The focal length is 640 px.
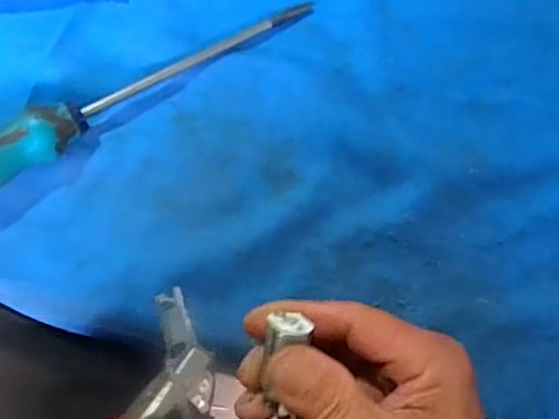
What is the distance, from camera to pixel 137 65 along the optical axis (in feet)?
1.214

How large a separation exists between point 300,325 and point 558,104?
24.1 cm

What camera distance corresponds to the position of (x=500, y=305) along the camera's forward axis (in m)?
0.365

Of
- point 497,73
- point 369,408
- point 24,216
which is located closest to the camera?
point 369,408

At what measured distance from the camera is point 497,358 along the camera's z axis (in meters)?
0.360

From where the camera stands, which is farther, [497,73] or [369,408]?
[497,73]

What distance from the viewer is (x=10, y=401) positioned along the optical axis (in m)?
0.340

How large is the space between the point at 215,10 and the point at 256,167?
95 mm

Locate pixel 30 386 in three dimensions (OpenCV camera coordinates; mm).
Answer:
(-136, 97, 343)

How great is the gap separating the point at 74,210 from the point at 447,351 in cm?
21.2

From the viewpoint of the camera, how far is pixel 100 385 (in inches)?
13.91

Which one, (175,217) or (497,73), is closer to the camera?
(175,217)

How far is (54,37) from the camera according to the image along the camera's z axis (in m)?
0.367

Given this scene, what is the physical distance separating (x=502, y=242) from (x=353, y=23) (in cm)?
15.7

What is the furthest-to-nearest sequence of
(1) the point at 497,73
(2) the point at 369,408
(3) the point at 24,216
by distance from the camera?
1. (1) the point at 497,73
2. (3) the point at 24,216
3. (2) the point at 369,408

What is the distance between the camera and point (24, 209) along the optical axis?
34.9 cm

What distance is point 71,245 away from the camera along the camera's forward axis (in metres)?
0.350

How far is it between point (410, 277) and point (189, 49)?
181mm

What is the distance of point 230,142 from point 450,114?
0.436ft

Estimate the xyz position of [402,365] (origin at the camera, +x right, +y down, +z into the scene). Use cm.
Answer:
(5.2, 6.7, 26.6)

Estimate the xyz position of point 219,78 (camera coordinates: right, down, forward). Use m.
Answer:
(-0.034, -0.073, 0.373)

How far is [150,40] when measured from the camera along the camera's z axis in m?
0.375
